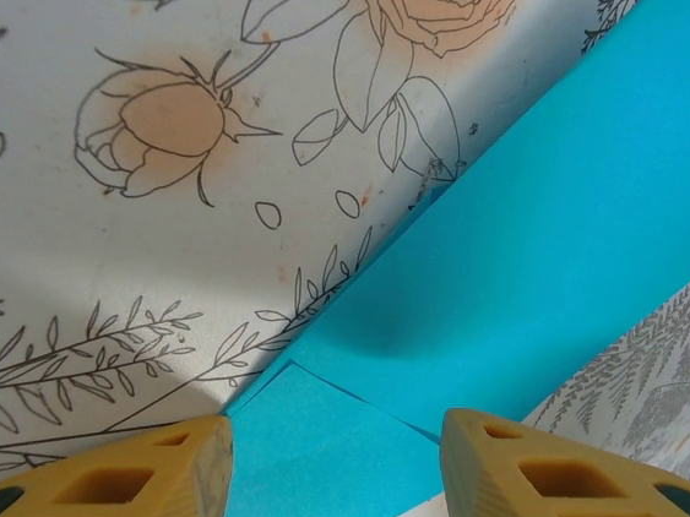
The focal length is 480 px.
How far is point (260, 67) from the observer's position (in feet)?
0.22

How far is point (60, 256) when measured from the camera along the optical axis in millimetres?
61

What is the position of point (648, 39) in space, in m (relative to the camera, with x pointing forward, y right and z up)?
(0.092, 0.057, 0.041)

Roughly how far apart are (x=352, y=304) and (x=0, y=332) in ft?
0.19

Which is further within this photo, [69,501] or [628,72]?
[628,72]

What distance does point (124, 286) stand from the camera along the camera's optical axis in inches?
2.69

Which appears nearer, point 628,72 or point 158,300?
point 158,300

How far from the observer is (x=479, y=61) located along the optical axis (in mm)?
89

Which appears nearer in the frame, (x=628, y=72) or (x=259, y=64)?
(x=259, y=64)

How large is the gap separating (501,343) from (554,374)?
1.25 inches

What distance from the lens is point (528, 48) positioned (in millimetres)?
95

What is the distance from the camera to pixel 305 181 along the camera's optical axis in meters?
0.08

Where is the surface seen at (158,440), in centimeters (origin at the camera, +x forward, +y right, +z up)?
(7.8, -3.1, -3.0)

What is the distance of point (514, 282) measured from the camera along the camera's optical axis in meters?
0.11

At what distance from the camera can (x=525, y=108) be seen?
10.3cm

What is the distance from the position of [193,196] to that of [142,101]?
1.5cm

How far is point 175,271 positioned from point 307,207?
0.02 meters

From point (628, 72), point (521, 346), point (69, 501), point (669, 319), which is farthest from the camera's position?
point (669, 319)

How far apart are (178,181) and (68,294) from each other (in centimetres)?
2.1

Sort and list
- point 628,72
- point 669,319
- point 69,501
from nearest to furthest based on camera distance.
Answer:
1. point 69,501
2. point 628,72
3. point 669,319

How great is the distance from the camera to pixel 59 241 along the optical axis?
0.198ft

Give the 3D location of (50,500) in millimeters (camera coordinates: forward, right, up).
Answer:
(60, -38, -31)
